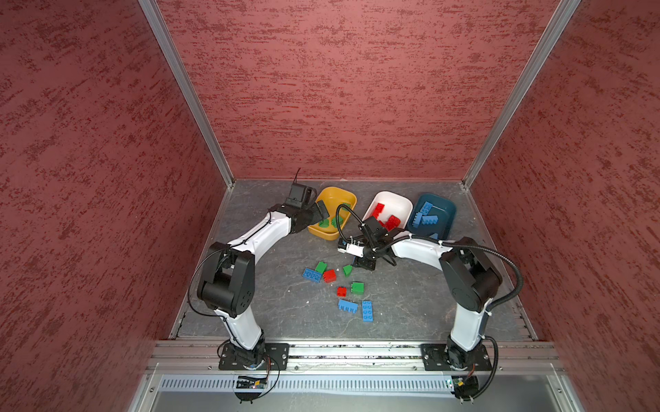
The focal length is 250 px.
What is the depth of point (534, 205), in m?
0.855
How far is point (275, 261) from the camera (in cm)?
97.0
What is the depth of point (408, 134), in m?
1.059
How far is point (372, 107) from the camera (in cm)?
95.7
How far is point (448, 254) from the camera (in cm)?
53.5
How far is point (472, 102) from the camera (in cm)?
94.8
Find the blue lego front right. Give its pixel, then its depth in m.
(426, 219), 1.051 m
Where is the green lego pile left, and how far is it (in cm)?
(320, 266), 92.2 cm
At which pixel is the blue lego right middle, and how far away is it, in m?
(427, 207), 1.111 m
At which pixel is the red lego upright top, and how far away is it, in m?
(392, 222), 1.050 m
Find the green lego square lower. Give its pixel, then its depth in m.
(357, 288), 0.877 m
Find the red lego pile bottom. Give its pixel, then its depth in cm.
(330, 276), 91.8 cm
